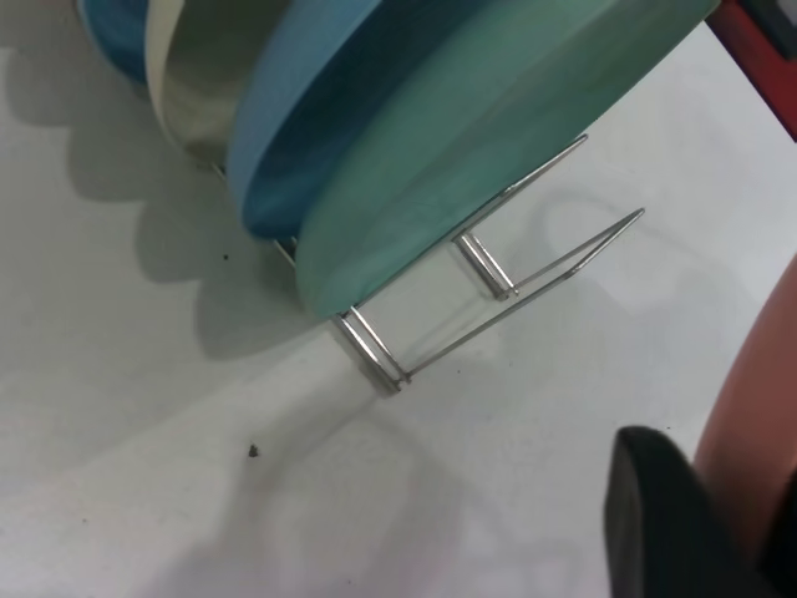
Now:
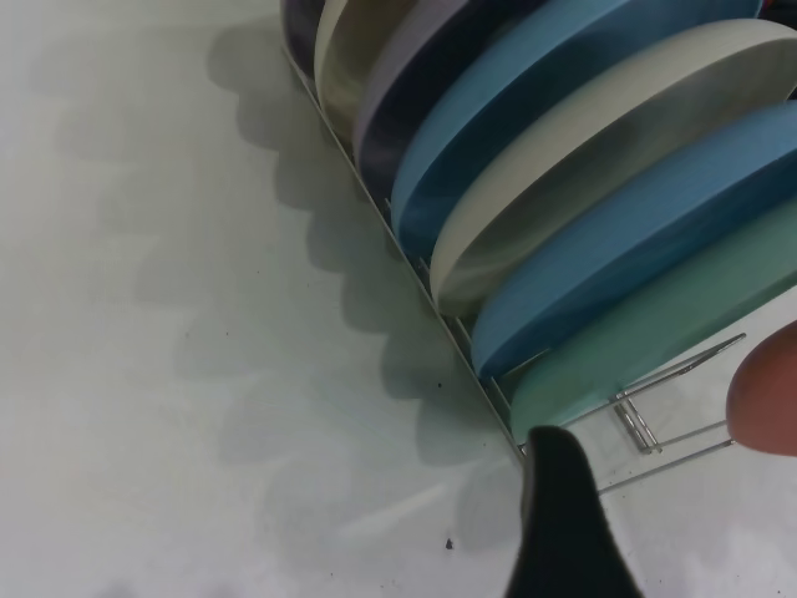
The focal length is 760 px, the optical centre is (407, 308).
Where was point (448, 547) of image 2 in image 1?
[252, 455]
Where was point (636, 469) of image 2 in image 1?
[491, 314]
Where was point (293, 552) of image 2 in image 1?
[30, 500]
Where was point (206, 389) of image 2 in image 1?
out of view
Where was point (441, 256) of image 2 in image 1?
[146, 73]
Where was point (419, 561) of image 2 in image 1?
[215, 477]
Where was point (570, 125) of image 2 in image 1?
out of view
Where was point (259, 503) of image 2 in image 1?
out of view
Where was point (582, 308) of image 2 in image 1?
[332, 118]
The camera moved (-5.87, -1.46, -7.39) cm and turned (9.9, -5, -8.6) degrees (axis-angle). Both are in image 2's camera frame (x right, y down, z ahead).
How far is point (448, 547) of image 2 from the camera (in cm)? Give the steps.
In image 1: (252, 455)
Lens distortion: small
With the camera's turn undone = (252, 455) rotated by (-9.9, 5, 8.6) degrees = (284, 572)
Disparity in x = 284 - 448 = -164 px
Pixels from centre = 284 - 407 = -123 px
Depth = (focal length · move right - pixels from centre · move ahead) / disparity = (760 · (-5.87) - (-123) · (-7.39)) / (-164) = (-4461.2 - 908.97) / (-164) = -5370.17 / (-164) = 32.7 cm
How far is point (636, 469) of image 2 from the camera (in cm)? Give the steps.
In image 1: (491, 314)
Lens distortion: small
With the camera's turn undone = (491, 314) rotated by (-9.9, 5, 8.6) degrees = (549, 466)
Disparity in x = 549 - 636 = -87 px
Pixels from centre = 549 - 407 = 142 px
Depth = (focal length · move right - pixels from centre · move ahead) / disparity = (760 · (-5.87) - 142 · (-7.39)) / (-87) = (-4461.2 - (-1049.38)) / (-87) = -3411.82 / (-87) = 39.2 cm
